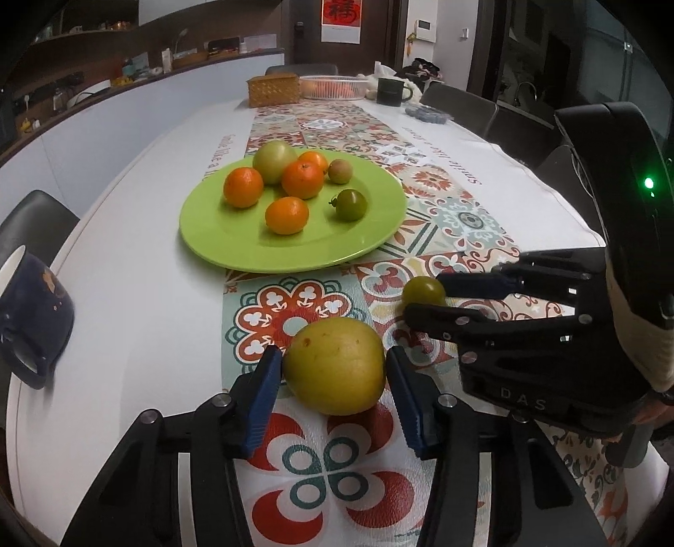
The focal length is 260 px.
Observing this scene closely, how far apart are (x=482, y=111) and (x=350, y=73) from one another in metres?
1.78

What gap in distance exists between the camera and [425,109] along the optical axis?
57.9 cm

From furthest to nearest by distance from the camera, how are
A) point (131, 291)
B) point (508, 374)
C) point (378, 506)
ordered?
point (131, 291), point (378, 506), point (508, 374)

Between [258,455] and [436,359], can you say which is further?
[436,359]

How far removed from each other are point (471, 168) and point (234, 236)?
394 mm

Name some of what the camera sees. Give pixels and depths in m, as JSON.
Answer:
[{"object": "small green tomato", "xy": [424, 290], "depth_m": 0.156}, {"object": "large yellow fruit", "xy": [335, 366], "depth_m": 0.101}, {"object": "dark cup", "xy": [390, 90], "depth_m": 0.642}, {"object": "white table", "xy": [127, 316], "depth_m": 0.160}, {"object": "wicker box", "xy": [274, 88], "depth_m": 0.599}, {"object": "large pale green fruit", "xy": [274, 161], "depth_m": 0.239}]

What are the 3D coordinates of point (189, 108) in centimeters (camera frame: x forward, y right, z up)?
(127.6, -100.8, 123.9)

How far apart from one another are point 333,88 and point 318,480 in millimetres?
930

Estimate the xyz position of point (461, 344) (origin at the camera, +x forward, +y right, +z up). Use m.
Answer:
(0.109, 0.060, -0.028)

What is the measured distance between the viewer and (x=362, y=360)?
0.10 metres

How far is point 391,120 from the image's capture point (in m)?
0.53

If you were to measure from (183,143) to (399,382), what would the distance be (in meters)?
0.60

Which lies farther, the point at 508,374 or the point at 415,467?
the point at 415,467

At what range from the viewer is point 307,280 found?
0.19 metres

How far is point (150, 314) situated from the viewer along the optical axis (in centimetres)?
16.3

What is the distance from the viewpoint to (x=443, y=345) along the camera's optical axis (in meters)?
0.16

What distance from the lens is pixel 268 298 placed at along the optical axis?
0.18 m

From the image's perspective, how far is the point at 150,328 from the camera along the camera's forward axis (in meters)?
0.16
